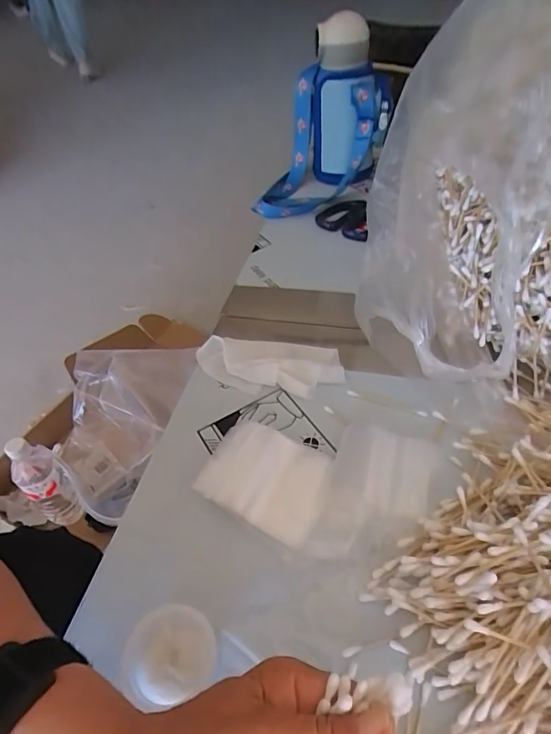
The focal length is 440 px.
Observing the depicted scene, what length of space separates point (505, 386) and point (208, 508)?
271 millimetres

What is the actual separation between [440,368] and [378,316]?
2.74 inches

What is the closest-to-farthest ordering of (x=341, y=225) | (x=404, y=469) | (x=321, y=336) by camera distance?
(x=404, y=469) → (x=321, y=336) → (x=341, y=225)

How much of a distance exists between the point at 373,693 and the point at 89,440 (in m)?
0.856

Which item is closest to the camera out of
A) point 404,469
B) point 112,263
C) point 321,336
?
point 404,469

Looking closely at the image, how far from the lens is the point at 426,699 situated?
0.257 metres

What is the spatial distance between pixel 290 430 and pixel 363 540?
0.114 meters

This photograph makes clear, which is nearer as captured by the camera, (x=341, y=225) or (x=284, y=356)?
(x=284, y=356)

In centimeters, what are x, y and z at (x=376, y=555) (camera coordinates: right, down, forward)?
(6.9, 13.0, 30.7)

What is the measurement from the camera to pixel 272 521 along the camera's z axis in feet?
1.061

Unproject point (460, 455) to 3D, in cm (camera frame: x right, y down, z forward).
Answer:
(14.6, 7.0, 35.2)

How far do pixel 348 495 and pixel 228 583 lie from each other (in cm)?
10.5

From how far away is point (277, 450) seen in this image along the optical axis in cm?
35.4

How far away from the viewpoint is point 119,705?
0.203 metres

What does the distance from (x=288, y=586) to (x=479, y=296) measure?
0.273 m

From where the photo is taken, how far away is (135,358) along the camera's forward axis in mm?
930

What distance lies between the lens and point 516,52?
31.5 centimetres

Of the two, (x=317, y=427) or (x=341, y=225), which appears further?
(x=341, y=225)

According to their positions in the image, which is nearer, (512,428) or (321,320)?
(512,428)

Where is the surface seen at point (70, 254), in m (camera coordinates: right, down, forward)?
(-0.829, -0.457, 1.801)

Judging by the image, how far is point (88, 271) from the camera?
70.45 inches

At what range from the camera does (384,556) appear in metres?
0.305

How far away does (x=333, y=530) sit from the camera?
1.046 ft
